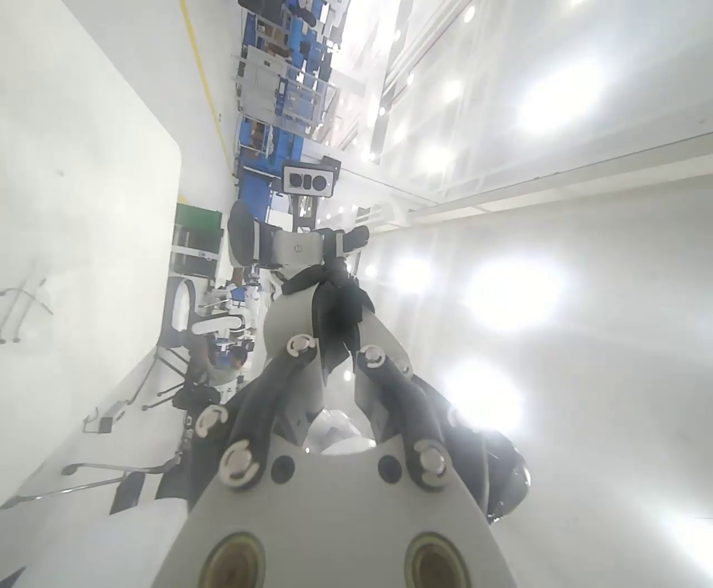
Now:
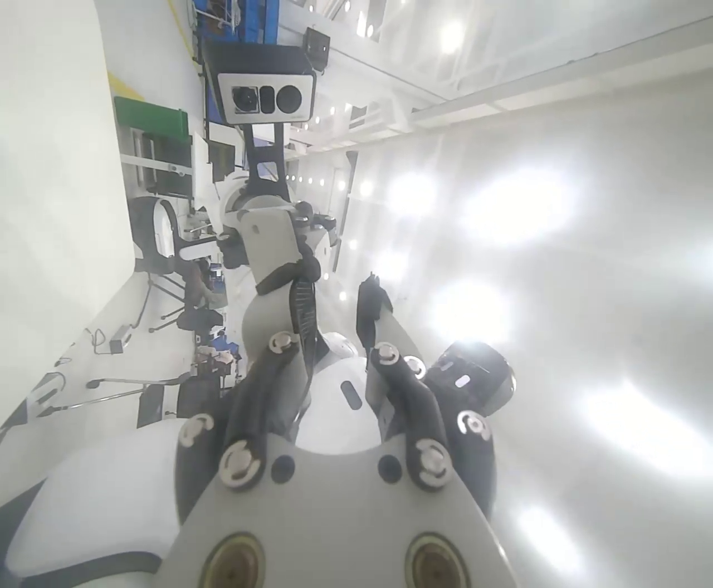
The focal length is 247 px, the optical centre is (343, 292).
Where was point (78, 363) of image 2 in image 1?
[63, 443]
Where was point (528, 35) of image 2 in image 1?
[497, 162]
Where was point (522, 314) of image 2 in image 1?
[540, 400]
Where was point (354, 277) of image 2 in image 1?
hidden
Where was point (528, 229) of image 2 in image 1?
[527, 311]
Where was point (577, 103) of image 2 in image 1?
[548, 208]
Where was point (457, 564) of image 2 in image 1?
on the gripper
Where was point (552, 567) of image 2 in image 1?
out of view
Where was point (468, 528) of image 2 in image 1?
on the gripper
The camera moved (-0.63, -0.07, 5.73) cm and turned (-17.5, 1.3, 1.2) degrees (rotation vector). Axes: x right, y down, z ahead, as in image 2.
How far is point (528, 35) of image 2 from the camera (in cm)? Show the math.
Same point in image 1: (497, 162)
Lens distortion: small
Corrected for the turn = (497, 162) rotated by (17.5, -1.3, -1.2) degrees = (523, 42)
Shift in y = 42 − 35 = 7 px, too small to triangulate
Depth ≈ 226.7 cm
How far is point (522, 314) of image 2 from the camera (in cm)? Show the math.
Same point in image 1: (540, 400)
Lens distortion: small
Corrected for the turn = (540, 400) rotated by (17.5, -1.3, -1.2) degrees = (518, 314)
Shift in x = 518 − 522 = -4 px, too small to triangulate
Depth ≈ 227.9 cm
